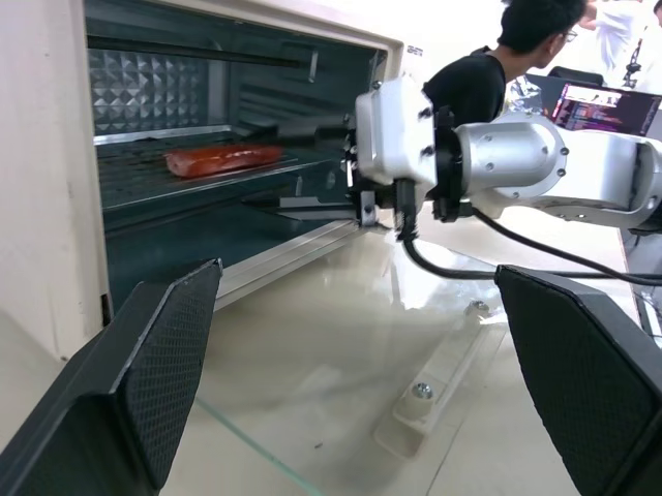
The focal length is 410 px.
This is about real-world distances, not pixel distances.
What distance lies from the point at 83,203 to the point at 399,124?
15.2 cm

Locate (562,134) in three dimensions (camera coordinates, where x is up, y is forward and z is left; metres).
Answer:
(0.074, 0.260, -0.151)

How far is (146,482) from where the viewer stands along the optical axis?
0.065 meters

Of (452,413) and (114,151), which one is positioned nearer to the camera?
(452,413)

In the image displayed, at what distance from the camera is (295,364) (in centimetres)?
25.6

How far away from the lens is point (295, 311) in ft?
0.992

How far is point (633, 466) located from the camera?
0.059 m

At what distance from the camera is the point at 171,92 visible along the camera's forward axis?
1.353 ft

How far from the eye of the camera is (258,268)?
27.0cm

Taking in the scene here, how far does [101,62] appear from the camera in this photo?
0.352 metres

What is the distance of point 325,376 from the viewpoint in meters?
0.250

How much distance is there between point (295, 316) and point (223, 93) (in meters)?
0.290

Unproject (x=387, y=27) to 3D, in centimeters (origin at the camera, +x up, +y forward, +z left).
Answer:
(16.7, 30.2, -4.3)

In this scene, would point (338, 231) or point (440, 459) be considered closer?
point (440, 459)

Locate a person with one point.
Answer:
(486,82)

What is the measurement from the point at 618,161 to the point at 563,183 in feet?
0.135

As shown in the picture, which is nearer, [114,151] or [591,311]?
[591,311]

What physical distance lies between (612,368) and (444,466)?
0.562 feet
